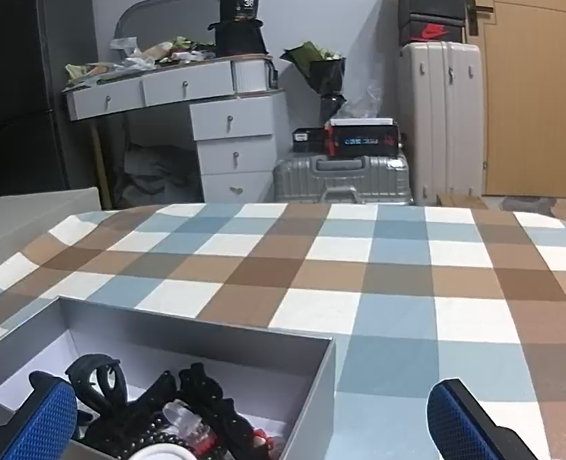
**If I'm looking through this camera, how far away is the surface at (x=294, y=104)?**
Approximately 1.98 m.

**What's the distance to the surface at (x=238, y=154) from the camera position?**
Approximately 1.71 m.

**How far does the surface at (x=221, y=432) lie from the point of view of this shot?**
Approximately 0.18 m.

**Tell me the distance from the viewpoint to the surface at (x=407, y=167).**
Approximately 1.38 m.

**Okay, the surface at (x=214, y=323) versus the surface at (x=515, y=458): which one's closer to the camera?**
The surface at (x=515, y=458).

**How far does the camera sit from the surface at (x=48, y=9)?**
Approximately 1.60 m.

